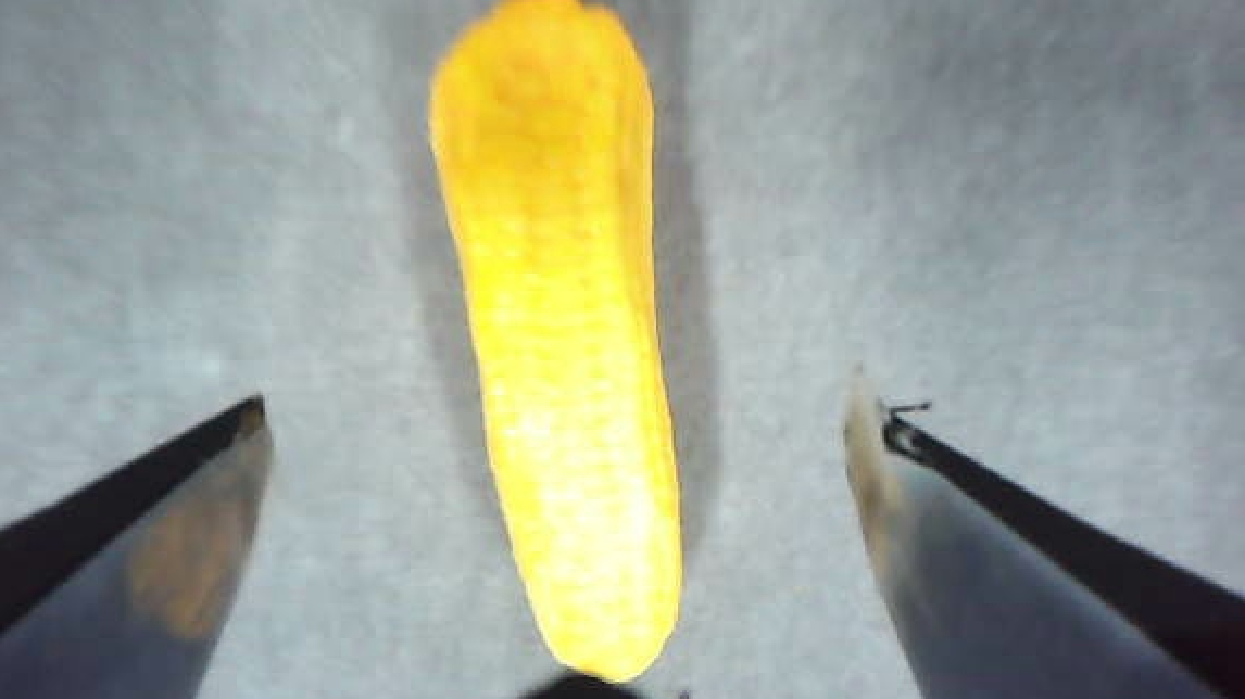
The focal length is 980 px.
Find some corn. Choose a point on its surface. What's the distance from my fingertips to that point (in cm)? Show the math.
Where the fingertips would meet: at (566, 424), depth ~ 13.4 cm
Corn: at (555, 394), depth ~ 17.4 cm
Ahead = object depth - fingertip depth = 17.4 - 13.4 = 4.0 cm
Right of the fingertips ~ -0.2 cm
Down from the fingertips ~ 0.2 cm
Total distance = sqrt(ahead**2 + right**2 + down**2) = sqrt(4.0**2 + (-0.2)**2 + 0.2**2) = 4.0 cm
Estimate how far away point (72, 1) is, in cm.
21.7
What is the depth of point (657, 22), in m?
0.21
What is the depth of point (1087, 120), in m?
0.20
